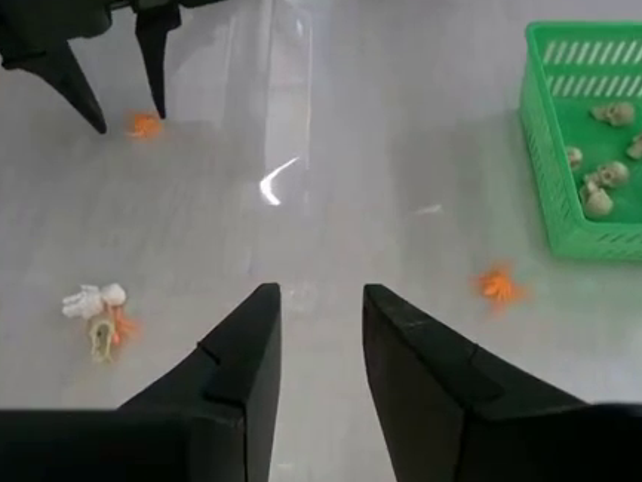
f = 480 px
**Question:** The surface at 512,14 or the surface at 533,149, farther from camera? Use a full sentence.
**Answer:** Comparing how far the surface at 512,14 and the surface at 533,149 are from the camera, the farther is the surface at 512,14.

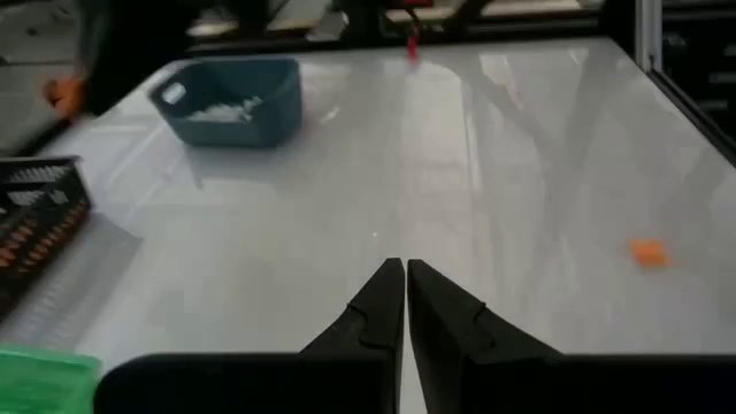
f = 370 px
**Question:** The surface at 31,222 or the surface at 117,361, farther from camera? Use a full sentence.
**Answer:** Comparing how far the surface at 31,222 and the surface at 117,361 are from the camera, the farther is the surface at 31,222.

